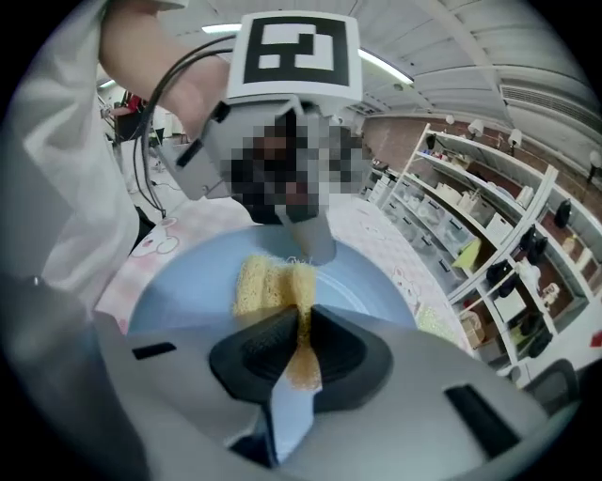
Can you see a yellow sponge? Reply YES or NO. -> YES
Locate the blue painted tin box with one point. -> The camera can't see the blue painted tin box from here.
Out of pixel <372, 243> and pixel <399, 188>, which one is the farther away? -> pixel <399, 188>
